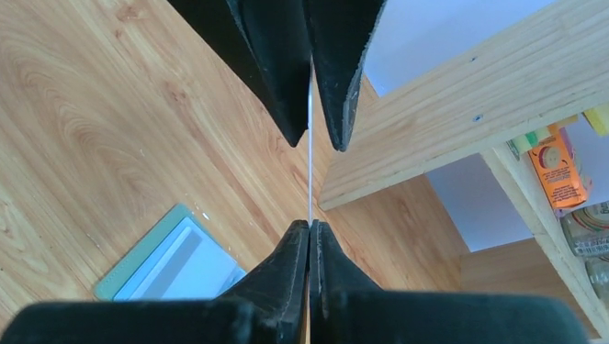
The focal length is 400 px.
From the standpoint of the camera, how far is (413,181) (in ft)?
2.445

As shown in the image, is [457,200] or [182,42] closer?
[182,42]

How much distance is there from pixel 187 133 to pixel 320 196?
0.190 m

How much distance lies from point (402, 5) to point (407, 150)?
362 mm

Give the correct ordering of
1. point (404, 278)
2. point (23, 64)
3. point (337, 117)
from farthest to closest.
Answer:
point (404, 278) → point (23, 64) → point (337, 117)

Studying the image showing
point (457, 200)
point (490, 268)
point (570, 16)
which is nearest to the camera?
point (570, 16)

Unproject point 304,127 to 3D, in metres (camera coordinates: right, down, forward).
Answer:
(0.000, -0.018, 0.160)

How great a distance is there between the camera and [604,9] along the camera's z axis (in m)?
0.381

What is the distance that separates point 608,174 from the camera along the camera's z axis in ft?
2.222

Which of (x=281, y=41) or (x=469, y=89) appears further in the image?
(x=469, y=89)

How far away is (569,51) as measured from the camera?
1.218 ft

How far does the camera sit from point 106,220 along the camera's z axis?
0.296 meters

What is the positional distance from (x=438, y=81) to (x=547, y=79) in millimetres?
158

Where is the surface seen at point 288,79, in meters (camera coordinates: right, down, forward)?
(-0.006, -0.033, 0.143)

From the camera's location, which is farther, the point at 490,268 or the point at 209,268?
the point at 490,268

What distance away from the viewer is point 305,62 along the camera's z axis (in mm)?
149

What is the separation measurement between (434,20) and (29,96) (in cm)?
60.8

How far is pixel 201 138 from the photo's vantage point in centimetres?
39.6

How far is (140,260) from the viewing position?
0.298 m

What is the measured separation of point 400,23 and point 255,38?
646 mm

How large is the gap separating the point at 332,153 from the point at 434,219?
1.006ft

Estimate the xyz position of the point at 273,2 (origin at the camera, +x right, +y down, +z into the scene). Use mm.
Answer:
(-10, -53, 125)

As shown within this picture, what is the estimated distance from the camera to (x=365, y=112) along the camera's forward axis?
23.58 inches
